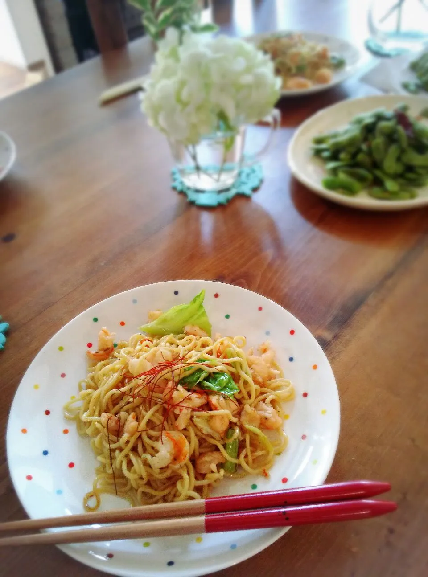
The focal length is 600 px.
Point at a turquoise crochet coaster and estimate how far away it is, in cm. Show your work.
Location: (222, 196)
Endpoints: (178, 191), (261, 181)
Size in the image = √((261 - 178)² + (191 - 181)²) = 84 px
Physical size ≈ 10.7 cm
Distance from the camera = focal length · physical size / size in the image = 600 · 10.7 / 84 = 76.4 cm
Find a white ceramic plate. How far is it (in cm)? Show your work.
Location: (332, 48)
Endpoints: (247, 38), (361, 65)
Size in the image = √((361 - 247)² + (65 - 38)²) = 117 px
Physical size ≈ 18.4 cm
Distance from the camera = focal length · physical size / size in the image = 600 · 18.4 / 117 = 94.4 cm
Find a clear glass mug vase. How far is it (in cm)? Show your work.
Location: (218, 157)
Endpoints: (179, 175), (279, 124)
Size in the image = √((279 - 179)² + (175 - 124)²) = 112 px
Physical size ≈ 13.5 cm
Distance from the camera = focal length · physical size / size in the image = 600 · 13.5 / 112 = 72.3 cm
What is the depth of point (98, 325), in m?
0.59
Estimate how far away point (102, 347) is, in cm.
57.9
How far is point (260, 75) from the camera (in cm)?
62.1
